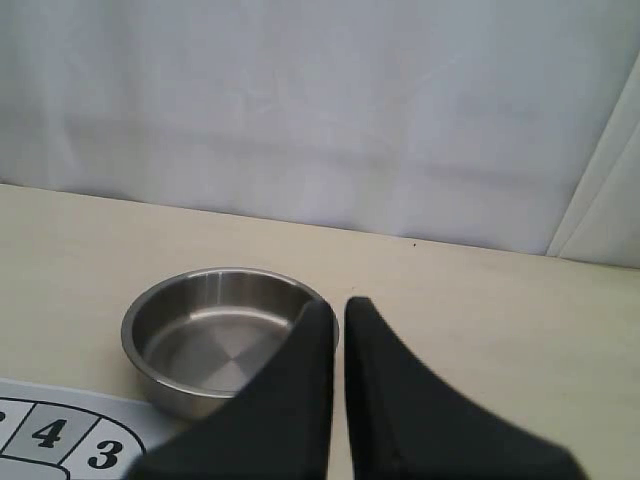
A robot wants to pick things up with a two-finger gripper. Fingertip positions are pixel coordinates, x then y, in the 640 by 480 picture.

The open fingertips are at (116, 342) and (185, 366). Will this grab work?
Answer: No

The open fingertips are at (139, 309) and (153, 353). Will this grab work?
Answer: No

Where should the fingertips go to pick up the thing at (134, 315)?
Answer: [[116, 318], [176, 343]]

